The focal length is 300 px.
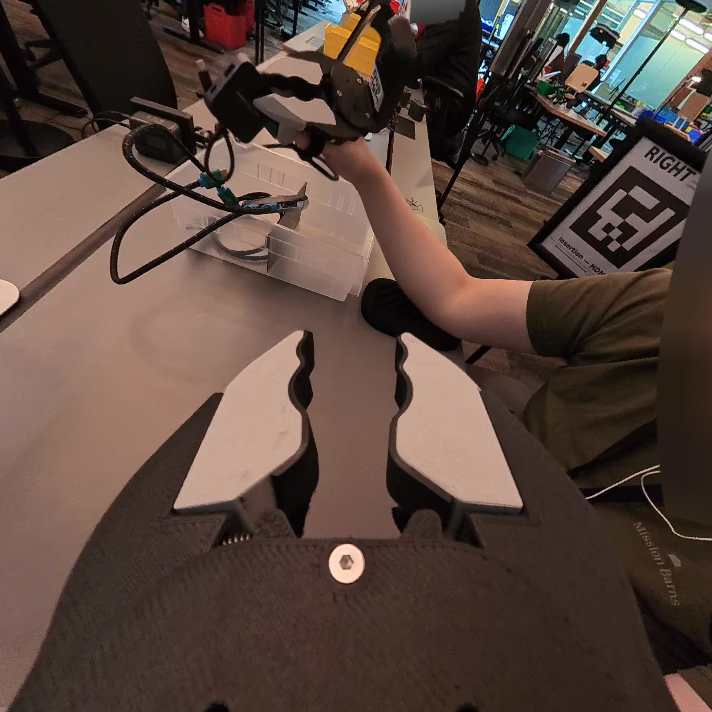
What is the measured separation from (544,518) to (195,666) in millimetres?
63

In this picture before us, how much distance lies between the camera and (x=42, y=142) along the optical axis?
1.50 metres

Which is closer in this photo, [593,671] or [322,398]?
[593,671]

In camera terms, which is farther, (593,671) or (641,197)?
(641,197)

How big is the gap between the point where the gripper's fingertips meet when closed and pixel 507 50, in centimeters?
197.6

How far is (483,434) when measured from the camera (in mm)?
78

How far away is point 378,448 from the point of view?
0.37 meters

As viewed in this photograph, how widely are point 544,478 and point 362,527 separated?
0.953 feet

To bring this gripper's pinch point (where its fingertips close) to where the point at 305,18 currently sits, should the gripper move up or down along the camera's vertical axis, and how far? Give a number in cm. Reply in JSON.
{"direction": "up", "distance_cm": 562.9}

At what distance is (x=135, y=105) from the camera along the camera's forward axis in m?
0.56

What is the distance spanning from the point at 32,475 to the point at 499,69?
210.4cm

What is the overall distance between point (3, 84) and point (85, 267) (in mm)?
1813

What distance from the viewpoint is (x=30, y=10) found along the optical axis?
2.21 metres

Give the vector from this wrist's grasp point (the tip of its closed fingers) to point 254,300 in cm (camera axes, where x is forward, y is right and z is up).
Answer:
(30.5, -15.3, 7.4)

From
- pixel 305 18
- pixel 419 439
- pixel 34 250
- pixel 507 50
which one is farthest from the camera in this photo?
pixel 305 18

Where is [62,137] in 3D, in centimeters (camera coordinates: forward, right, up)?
(155.7, -152.8, 114.2)

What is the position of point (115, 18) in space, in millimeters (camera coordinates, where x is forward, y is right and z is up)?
(742, -598, 838)

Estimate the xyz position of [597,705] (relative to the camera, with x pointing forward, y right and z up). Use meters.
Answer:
(0.037, 0.030, -0.043)

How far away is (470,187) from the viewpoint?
3.10 m

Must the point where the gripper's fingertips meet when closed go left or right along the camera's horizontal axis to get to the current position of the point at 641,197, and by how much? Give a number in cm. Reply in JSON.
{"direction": "right", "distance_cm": 60.4}

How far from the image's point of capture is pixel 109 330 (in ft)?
1.16

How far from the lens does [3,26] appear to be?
1.53 meters

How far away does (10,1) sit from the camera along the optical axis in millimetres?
2332

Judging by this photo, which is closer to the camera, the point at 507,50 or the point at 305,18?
the point at 507,50

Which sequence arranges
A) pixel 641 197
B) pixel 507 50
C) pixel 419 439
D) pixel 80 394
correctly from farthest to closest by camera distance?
1. pixel 507 50
2. pixel 641 197
3. pixel 80 394
4. pixel 419 439

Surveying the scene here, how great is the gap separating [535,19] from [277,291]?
1.86 meters

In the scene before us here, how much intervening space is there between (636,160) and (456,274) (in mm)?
526
